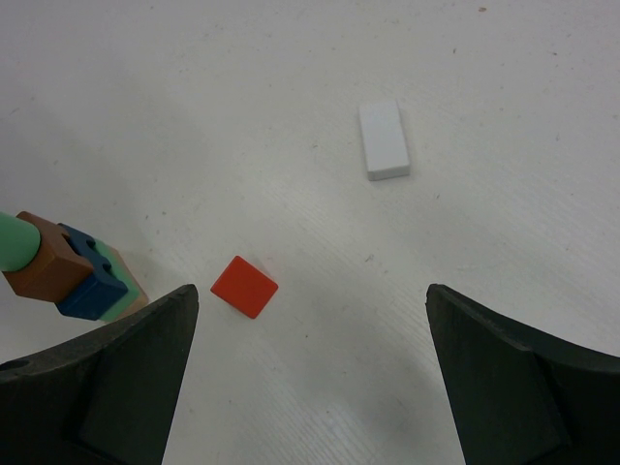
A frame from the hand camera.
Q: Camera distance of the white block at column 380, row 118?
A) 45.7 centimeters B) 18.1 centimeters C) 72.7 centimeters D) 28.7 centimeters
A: D
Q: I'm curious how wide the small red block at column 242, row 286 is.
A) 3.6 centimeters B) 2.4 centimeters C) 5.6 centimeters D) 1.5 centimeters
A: A
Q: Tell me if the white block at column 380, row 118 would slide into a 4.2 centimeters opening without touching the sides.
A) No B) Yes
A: B
